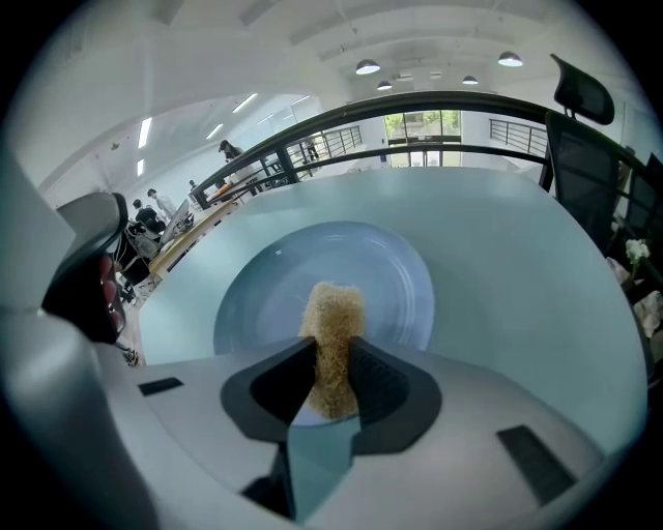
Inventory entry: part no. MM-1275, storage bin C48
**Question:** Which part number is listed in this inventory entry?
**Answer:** The part number listed is MM-1275.

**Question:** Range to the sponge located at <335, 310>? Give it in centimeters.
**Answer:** around 10 cm

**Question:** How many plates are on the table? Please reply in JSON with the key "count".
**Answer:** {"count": 1}

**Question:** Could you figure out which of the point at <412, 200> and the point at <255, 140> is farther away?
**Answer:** the point at <255, 140>

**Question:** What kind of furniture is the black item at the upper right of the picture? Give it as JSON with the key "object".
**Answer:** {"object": "office chair"}

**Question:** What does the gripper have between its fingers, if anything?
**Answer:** A tan, rough-textured sponge

